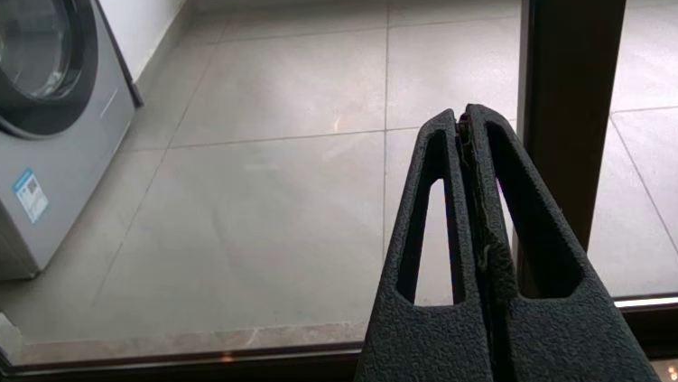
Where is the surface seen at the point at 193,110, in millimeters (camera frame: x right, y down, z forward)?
(-401, -228, 1665)

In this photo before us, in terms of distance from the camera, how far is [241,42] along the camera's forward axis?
1887 millimetres

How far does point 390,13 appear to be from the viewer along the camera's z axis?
1.89 meters

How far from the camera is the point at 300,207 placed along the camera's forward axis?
4.471 ft

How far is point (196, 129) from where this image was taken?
5.266ft

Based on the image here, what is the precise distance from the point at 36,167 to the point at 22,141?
6.6 centimetres

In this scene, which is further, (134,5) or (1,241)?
(134,5)

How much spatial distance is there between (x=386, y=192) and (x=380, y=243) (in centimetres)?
15.8

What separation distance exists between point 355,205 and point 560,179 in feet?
2.35

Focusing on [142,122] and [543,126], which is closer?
[543,126]

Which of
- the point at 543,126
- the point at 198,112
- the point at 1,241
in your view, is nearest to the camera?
the point at 543,126

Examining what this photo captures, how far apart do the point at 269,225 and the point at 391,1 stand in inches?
39.53

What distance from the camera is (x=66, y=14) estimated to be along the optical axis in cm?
133.2

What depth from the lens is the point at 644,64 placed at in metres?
1.53

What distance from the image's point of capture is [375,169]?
1.42 m

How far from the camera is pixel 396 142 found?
1471mm

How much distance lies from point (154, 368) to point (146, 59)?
41.00 inches

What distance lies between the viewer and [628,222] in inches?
45.82

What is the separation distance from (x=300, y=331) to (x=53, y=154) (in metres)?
0.65

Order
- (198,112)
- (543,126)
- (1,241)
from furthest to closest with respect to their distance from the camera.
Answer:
(198,112)
(1,241)
(543,126)

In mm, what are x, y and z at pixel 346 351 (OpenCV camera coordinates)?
(15, 262, 980)

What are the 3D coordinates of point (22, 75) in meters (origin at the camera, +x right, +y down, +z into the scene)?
(-0.618, -0.230, 1.200)
